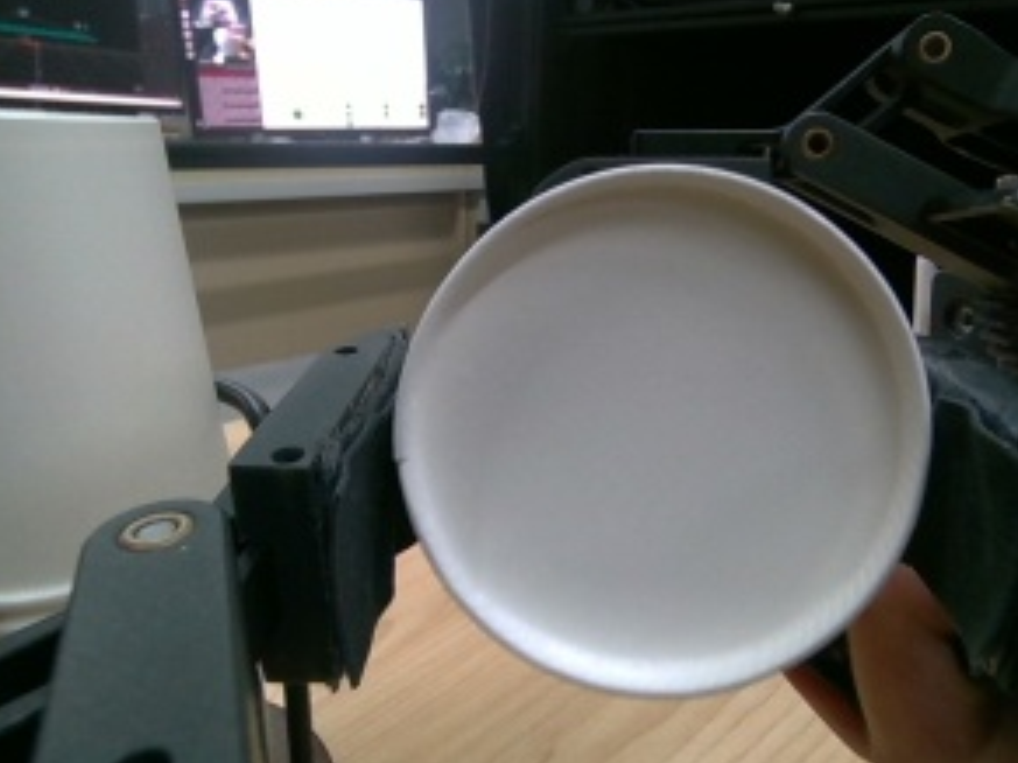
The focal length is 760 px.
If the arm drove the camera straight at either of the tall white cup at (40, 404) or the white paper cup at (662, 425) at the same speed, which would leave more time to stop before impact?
The tall white cup

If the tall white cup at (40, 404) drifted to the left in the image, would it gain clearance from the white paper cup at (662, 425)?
Yes

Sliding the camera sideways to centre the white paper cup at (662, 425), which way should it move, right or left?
Right

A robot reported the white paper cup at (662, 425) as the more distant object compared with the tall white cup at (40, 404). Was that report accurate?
No

